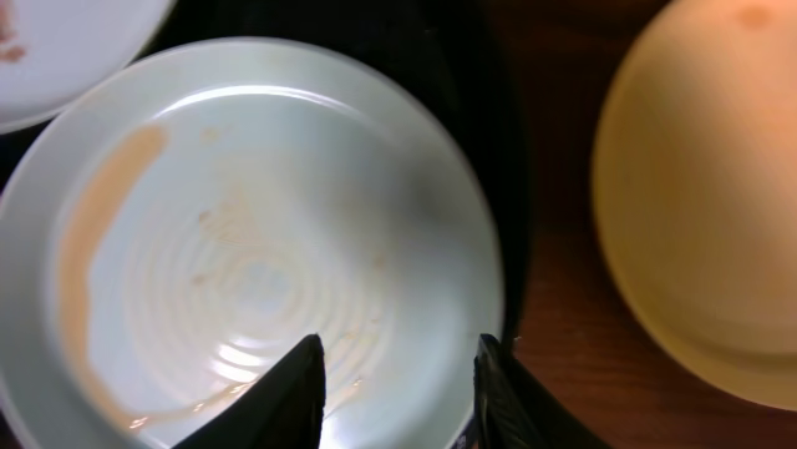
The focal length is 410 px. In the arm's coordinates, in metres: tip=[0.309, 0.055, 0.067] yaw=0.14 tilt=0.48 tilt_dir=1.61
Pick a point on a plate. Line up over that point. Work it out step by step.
Plate: pixel (244, 211)
Spot straight below the gripper: (385, 315)
Gap right in the image ≈ -0.059 m
Gap up in the image ≈ 0.043 m
Image right, in the arm's axes = (cos(yaw), sin(yaw)) = (cos(0.14), sin(0.14)) = (0.990, 0.140)
Image up, in the arm's axes = (-sin(yaw), cos(yaw)) = (-0.140, 0.990)
Move = gap right × image right + gap up × image up = -0.059 × (0.990, 0.140) + 0.043 × (-0.140, 0.990) = (-0.064, 0.034) m
New position = tip + move = (0.309, 0.055) + (-0.064, 0.034) = (0.245, 0.089) m
Distance to move = √((-0.064)² + 0.034²) = 0.072 m
Already lined up (within 0.02 m)? 0.072 ≥ 0.02, so no
